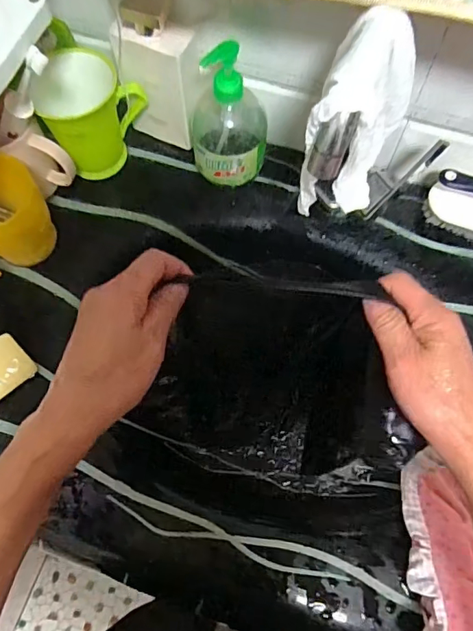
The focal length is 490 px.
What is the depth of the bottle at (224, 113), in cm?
54.7
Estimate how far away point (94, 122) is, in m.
0.540
